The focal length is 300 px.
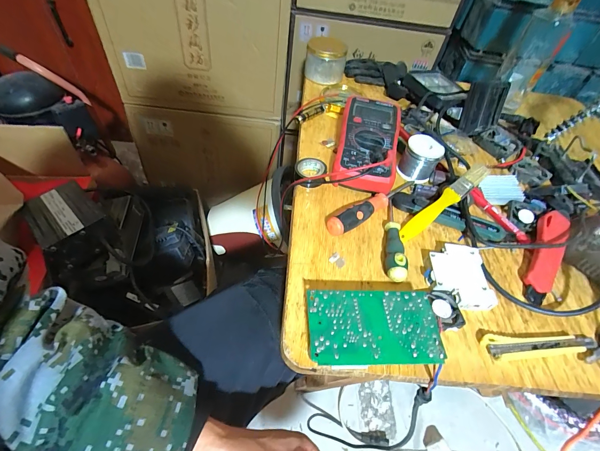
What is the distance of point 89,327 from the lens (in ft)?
0.947

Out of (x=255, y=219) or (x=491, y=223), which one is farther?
(x=255, y=219)

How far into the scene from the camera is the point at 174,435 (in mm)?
256

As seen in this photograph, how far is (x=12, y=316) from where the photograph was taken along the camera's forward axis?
0.262 metres

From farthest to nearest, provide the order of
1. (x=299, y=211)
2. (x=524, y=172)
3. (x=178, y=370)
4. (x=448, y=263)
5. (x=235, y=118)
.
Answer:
(x=235, y=118), (x=524, y=172), (x=299, y=211), (x=448, y=263), (x=178, y=370)

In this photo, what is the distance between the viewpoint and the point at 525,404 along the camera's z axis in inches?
29.69

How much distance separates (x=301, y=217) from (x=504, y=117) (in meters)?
0.474

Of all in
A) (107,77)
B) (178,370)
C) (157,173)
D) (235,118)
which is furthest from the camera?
(107,77)

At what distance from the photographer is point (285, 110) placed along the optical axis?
87.9 centimetres

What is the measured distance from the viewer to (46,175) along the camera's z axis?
735 millimetres

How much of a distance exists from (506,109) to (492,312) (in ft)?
1.467

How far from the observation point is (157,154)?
828mm

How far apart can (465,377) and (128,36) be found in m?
0.773

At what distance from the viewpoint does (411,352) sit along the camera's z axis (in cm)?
27.3

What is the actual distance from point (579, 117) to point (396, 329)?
471 millimetres

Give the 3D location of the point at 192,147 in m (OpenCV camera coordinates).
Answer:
(-0.288, -0.209, 0.813)

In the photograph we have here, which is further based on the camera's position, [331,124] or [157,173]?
[157,173]

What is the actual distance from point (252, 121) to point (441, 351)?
64.6 cm

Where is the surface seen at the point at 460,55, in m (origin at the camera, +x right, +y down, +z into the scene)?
(0.379, -0.401, 0.718)

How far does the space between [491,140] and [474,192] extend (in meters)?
0.177

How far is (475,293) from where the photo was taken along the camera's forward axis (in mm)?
335

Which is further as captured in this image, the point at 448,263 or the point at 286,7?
the point at 286,7

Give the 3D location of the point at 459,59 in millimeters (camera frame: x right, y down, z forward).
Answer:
(378, -393, 720)
